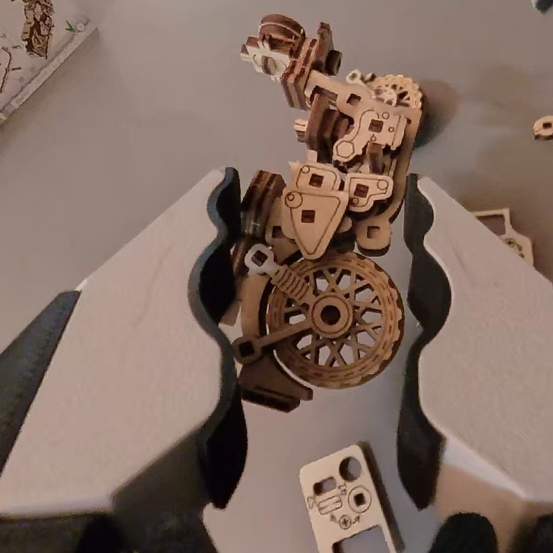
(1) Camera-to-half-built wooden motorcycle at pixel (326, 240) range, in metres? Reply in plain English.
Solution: It's about 0.133 metres away.
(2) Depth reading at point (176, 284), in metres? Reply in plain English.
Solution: About 0.097 metres from the camera.
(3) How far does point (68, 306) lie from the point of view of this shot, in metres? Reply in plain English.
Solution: Roughly 0.094 metres.
